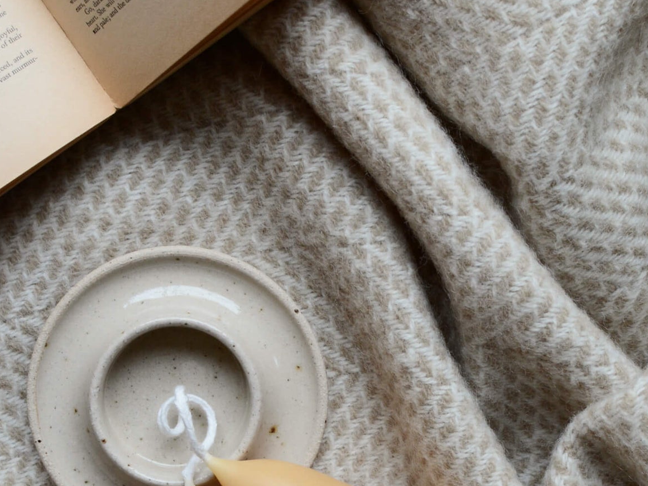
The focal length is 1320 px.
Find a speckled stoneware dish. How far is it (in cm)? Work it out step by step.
Position in the image: (145, 367)
Endpoints: (41, 454), (297, 309)
Span in the image = sqrt((297 - 41)^2 + (454 - 309)^2) = 294 px
Real span: about 10.6 cm
Depth = focal length * real span / span in the image = 1320 * 10.6 / 294 = 47.6 cm
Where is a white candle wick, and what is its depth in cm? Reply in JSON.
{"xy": [188, 429], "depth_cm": 45.2}
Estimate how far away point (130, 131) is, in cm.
48.2
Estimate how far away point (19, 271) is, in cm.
48.2
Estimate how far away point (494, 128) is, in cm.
46.3
